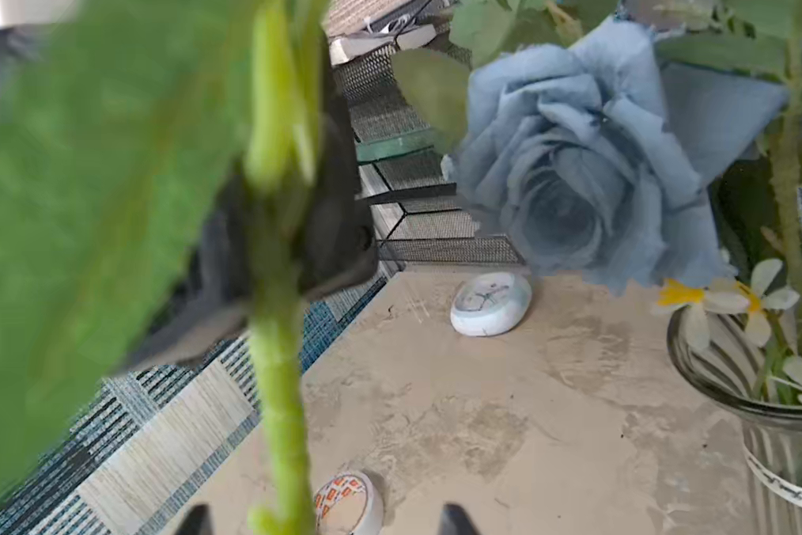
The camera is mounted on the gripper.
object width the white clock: 10 centimetres
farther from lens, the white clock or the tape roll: the white clock
